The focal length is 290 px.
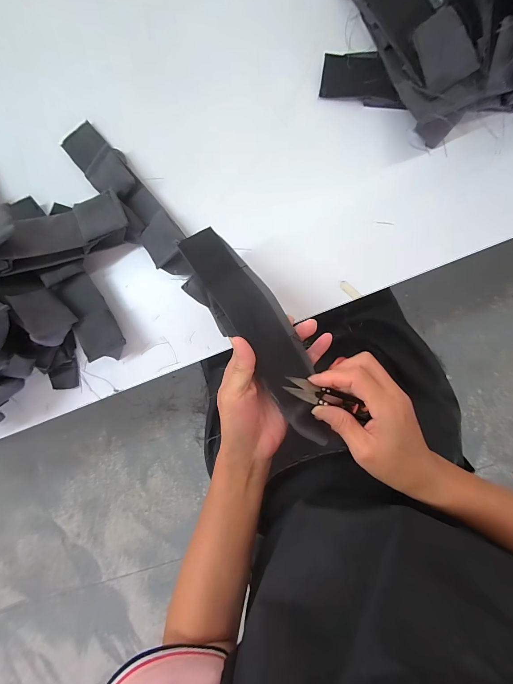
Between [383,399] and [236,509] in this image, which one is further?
[236,509]

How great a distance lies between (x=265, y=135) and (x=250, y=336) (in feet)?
0.79

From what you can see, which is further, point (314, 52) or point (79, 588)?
point (79, 588)

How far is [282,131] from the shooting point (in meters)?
0.33

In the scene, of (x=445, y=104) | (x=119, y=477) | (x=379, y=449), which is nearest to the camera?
(x=379, y=449)

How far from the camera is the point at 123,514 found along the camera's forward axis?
1.38m

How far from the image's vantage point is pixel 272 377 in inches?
9.98

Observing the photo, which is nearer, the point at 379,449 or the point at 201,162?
the point at 379,449

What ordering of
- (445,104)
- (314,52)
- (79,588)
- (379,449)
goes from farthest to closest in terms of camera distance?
(79,588) > (314,52) > (445,104) > (379,449)

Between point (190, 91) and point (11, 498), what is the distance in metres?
1.90

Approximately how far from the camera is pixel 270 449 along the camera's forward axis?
0.26m

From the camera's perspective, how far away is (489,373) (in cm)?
103.0

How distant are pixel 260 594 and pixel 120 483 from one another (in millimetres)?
1397

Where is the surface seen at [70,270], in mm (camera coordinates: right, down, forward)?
(-212, -82, 335)

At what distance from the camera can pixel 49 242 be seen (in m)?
0.31

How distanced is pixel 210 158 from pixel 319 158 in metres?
0.12

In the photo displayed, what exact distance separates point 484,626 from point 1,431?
21.56 inches

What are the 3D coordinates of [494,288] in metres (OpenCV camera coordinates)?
(0.816, -0.184, 0.983)

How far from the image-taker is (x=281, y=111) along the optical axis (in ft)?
1.06

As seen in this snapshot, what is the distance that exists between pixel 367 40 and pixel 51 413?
0.59m

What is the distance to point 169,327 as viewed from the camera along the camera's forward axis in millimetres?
369

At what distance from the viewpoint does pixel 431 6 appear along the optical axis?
26.1 cm

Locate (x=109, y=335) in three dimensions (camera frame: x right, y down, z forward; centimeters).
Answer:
(-16.9, -0.8, 33.9)
